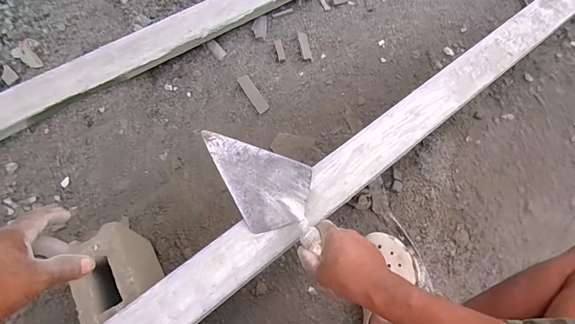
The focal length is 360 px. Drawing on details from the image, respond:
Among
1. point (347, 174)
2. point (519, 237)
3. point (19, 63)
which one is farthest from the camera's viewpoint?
point (19, 63)

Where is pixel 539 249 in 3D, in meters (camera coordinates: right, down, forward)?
(0.516, 0.178, 0.732)

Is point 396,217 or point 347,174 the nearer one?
point 347,174

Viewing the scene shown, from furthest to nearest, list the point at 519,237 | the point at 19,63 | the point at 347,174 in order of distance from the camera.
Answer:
1. the point at 19,63
2. the point at 519,237
3. the point at 347,174

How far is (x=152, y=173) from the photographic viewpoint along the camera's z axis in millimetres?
791

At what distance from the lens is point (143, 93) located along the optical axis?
87.2 cm

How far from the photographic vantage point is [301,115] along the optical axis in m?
0.88

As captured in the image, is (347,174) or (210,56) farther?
(210,56)

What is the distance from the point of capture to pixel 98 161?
79.1 centimetres

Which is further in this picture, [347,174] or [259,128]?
[259,128]

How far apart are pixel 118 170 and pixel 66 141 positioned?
142 mm

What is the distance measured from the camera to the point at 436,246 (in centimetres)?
75.3

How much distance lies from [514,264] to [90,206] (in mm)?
898

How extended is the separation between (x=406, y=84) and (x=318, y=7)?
1.088 ft

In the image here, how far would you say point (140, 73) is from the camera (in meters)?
0.88

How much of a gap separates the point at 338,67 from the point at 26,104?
29.05 inches

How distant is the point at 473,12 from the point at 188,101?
855mm

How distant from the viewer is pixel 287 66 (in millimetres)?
924

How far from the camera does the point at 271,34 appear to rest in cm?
95.3

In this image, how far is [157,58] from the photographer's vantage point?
838 millimetres

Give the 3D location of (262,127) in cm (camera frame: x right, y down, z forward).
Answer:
(-6.0, -8.3, 85.3)

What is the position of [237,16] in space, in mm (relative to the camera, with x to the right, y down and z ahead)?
(-126, -363, 891)

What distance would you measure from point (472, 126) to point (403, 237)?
0.34m
